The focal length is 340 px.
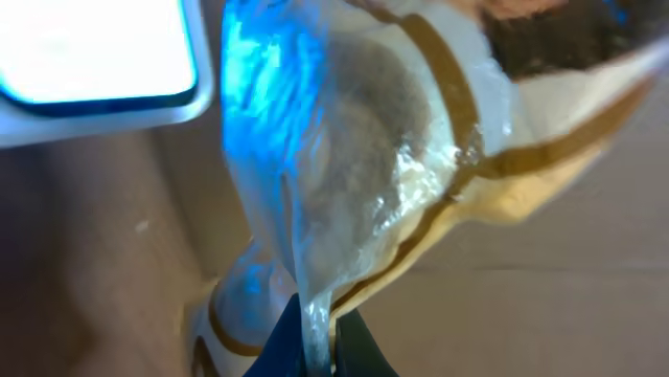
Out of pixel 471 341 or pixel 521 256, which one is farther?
pixel 471 341

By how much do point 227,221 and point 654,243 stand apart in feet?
0.97

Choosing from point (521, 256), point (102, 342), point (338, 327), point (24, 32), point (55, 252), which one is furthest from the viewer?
point (521, 256)

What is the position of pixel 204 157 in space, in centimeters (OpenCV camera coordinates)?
(-9.9, -2.3, 26.3)

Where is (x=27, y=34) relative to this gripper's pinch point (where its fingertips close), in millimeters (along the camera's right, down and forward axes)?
(-104, -87, 21)

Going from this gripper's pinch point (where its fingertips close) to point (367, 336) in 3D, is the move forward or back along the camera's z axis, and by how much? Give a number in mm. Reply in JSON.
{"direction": "back", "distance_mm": 26}

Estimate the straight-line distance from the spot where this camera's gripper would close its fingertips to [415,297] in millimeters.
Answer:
192

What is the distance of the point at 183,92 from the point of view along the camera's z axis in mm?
160

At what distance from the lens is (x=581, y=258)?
222mm

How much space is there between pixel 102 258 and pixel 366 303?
193 millimetres

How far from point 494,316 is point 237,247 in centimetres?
21.2

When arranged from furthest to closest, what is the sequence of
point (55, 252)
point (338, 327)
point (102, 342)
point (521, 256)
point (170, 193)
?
point (170, 193), point (521, 256), point (102, 342), point (55, 252), point (338, 327)

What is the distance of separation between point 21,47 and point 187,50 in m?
0.06

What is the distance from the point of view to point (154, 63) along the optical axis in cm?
15.0

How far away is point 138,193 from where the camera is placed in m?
0.23

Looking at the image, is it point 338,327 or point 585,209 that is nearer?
point 338,327

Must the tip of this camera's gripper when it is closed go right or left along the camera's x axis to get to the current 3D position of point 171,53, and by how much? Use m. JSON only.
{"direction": "left", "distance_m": 0.074}

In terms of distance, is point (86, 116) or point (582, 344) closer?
point (86, 116)

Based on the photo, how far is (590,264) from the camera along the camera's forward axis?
22.2cm

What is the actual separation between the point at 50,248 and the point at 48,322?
0.04 m

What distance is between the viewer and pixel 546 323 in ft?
0.81

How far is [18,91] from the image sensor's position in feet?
0.37

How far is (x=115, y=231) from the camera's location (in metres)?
0.21

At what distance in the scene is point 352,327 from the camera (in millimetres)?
72

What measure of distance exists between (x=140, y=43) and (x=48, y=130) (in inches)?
2.08

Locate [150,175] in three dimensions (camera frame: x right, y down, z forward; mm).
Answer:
(-131, -8, 244)

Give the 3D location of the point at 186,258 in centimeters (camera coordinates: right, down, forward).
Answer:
(-11.7, 5.7, 27.2)
